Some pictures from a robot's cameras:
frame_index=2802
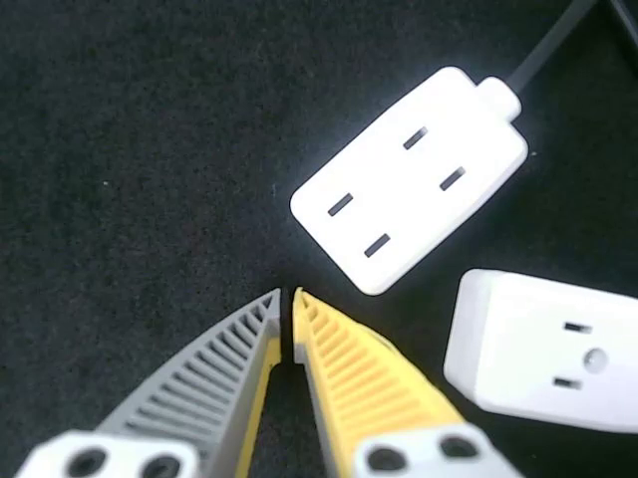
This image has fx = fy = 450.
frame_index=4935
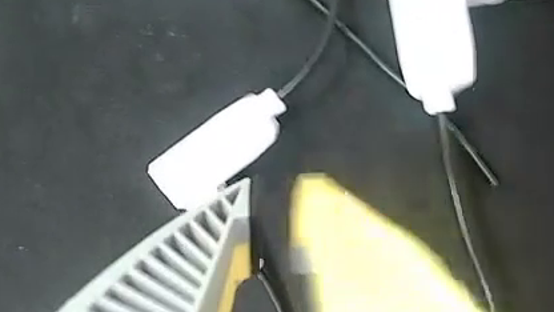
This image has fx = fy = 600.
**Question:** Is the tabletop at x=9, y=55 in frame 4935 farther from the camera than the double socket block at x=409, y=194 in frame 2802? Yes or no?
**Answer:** Yes

